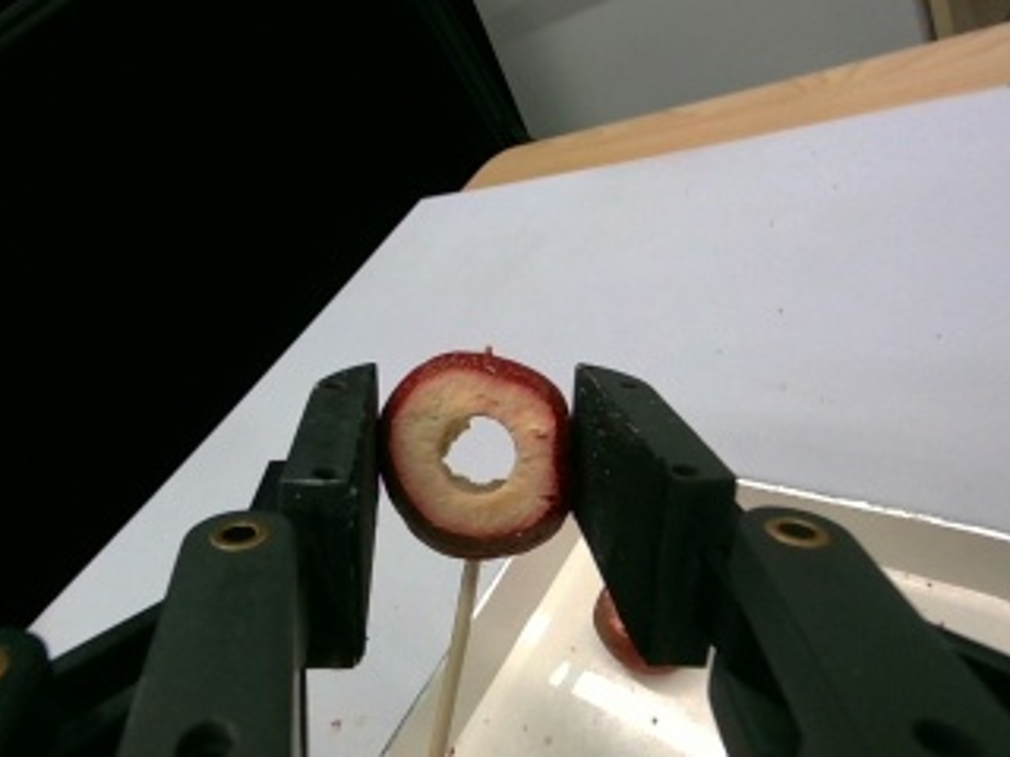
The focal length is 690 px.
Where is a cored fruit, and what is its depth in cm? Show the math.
Pixel: (487, 518)
Opposite edges: (473, 351), (473, 556)
Size in pixels = 556 - 351 = 205 px
True size ≈ 2.5 cm
Depth = focal length · true size / size in pixels = 690 · 2.5 / 205 = 8.4 cm
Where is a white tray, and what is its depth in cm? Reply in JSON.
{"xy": [550, 701], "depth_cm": 20.7}
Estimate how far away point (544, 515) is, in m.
0.084
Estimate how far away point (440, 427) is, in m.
0.084
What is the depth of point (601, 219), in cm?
40.0
